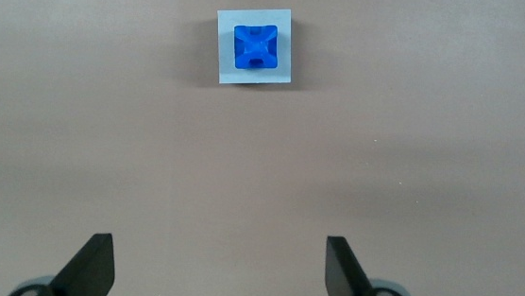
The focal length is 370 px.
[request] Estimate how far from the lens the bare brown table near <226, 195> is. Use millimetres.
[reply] 569
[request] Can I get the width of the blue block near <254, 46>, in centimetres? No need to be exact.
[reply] 5
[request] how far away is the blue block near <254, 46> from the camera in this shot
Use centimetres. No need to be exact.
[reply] 43
